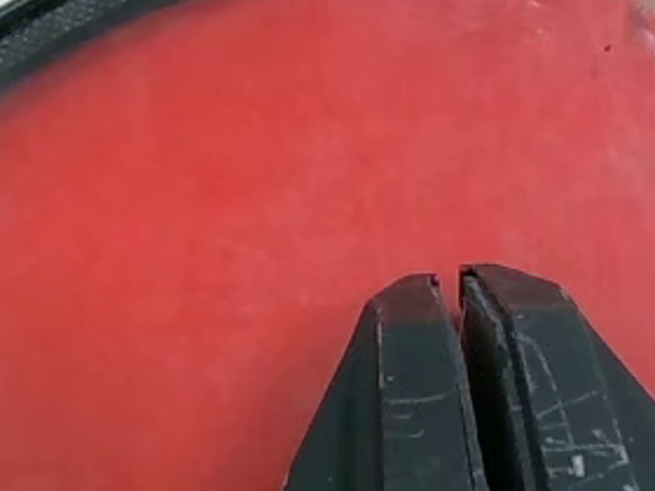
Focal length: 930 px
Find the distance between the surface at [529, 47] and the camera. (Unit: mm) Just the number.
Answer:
145
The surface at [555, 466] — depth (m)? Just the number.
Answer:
0.067
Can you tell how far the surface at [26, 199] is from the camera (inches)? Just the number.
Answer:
4.9
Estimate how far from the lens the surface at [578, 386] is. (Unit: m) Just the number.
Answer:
0.074
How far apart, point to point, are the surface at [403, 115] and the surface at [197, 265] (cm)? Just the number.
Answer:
3.9
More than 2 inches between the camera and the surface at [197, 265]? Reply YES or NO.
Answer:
YES
